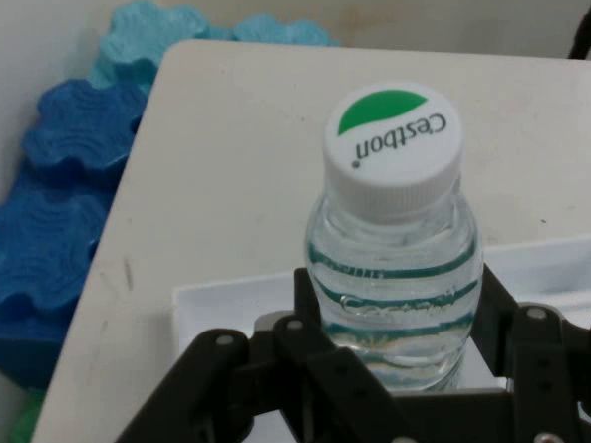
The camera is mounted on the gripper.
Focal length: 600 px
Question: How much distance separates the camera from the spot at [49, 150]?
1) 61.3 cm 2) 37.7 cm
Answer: 1) 61.3 cm

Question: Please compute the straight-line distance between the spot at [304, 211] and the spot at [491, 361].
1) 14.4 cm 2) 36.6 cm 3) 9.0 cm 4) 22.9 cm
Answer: 2) 36.6 cm

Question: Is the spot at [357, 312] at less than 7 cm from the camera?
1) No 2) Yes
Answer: 1) No

